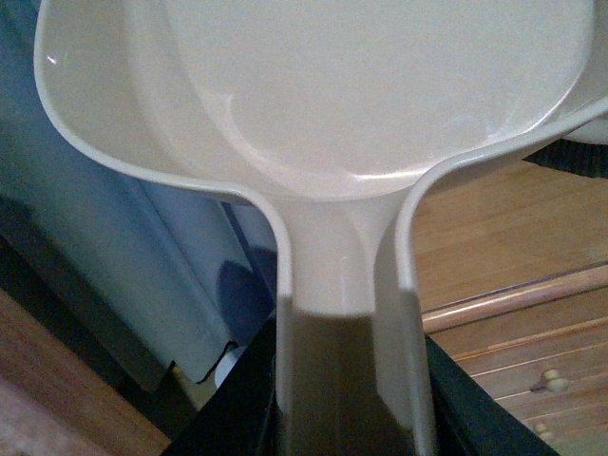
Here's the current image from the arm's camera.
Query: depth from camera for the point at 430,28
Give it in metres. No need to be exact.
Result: About 0.16 m from the camera.
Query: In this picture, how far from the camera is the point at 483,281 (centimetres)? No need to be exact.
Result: The camera is 36 cm from the point at 483,281.
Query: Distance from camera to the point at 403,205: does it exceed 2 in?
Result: Yes.
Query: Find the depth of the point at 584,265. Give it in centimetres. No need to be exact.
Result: I'd say 35 cm.
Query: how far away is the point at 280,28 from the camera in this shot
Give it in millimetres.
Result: Maybe 178 mm.
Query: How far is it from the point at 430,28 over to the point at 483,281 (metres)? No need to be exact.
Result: I'd say 0.27 m.
